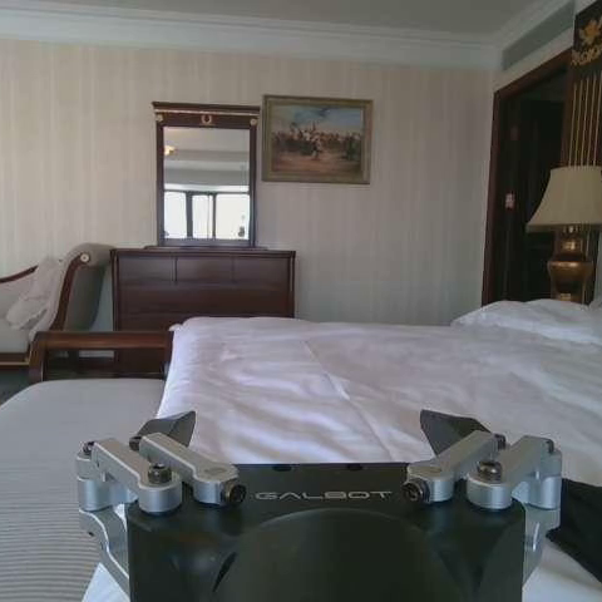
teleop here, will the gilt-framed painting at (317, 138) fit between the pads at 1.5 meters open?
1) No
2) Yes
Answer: 2) Yes
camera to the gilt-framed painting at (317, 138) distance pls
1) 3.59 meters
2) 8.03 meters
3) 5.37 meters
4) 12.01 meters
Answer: 1) 3.59 meters
